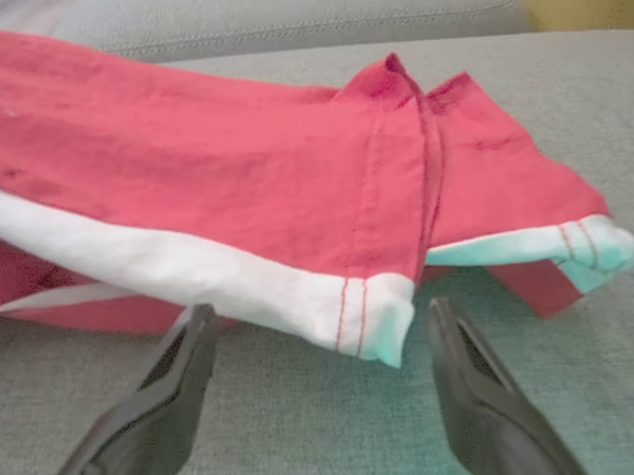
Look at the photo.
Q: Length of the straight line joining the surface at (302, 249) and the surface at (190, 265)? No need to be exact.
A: Straight line: 32 millimeters.
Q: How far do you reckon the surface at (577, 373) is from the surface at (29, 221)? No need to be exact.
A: Approximately 161 millimeters.
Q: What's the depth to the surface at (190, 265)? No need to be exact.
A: Maybe 138 millimeters.
